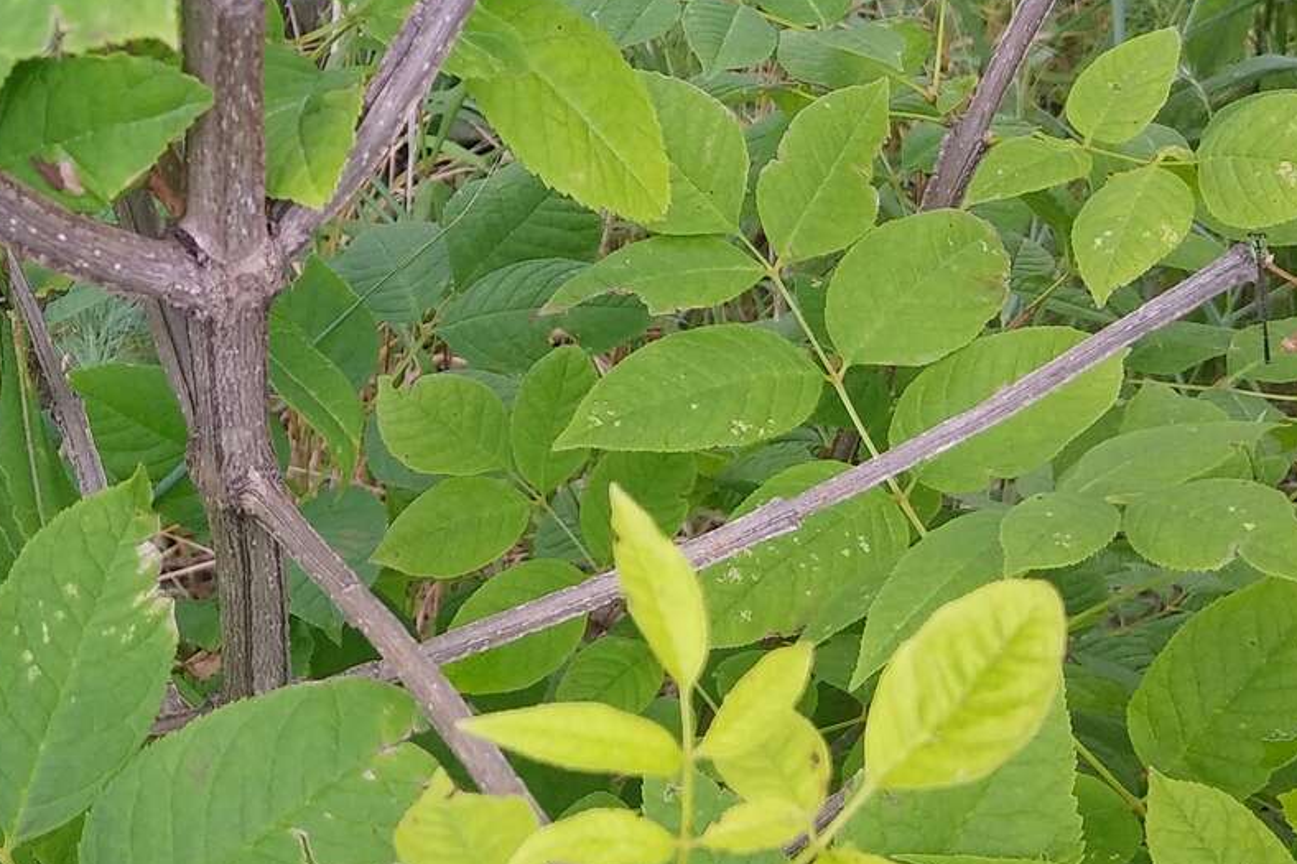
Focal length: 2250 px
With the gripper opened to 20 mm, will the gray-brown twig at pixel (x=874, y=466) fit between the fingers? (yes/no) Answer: Yes
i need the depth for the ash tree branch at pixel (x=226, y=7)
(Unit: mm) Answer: 481 mm
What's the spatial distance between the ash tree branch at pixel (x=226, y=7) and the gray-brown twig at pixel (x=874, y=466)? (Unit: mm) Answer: 245 mm
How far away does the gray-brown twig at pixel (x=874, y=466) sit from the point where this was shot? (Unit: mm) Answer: 618 mm
